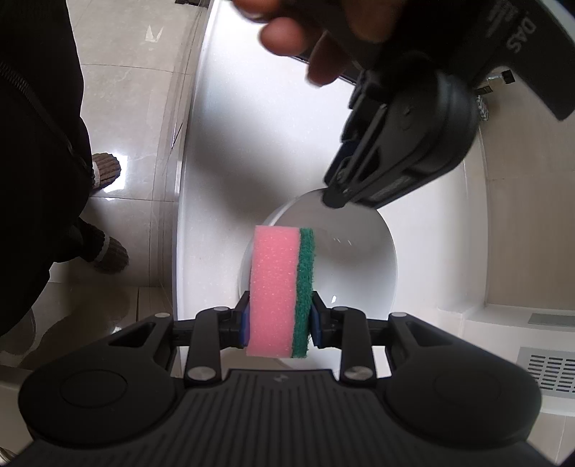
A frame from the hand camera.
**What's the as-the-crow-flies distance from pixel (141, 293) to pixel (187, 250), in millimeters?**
759

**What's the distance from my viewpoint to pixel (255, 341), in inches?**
4.3

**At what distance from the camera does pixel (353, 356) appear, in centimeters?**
6.6

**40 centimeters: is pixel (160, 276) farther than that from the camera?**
Yes.

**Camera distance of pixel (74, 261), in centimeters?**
77.7

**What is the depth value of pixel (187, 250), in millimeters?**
225

